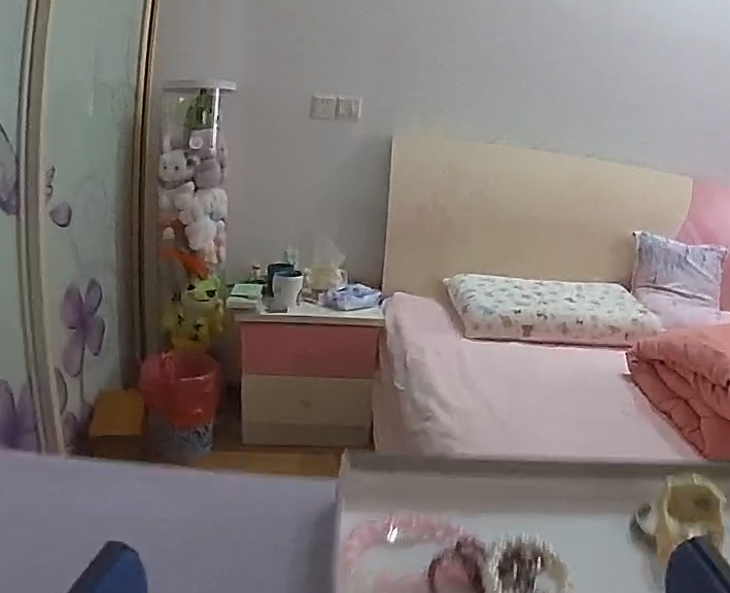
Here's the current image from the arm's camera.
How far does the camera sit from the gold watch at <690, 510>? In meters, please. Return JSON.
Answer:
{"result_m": 0.38}
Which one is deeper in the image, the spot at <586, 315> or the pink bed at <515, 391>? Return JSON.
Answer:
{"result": "spot at <586, 315>"}
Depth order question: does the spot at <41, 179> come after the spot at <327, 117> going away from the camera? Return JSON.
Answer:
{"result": false}
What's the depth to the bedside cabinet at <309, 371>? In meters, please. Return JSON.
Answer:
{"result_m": 2.01}
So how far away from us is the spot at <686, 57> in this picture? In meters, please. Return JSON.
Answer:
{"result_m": 2.18}
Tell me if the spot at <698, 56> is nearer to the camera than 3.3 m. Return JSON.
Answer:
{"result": true}
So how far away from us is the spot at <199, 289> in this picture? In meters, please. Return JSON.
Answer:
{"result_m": 2.09}
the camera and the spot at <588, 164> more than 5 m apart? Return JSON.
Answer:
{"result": false}
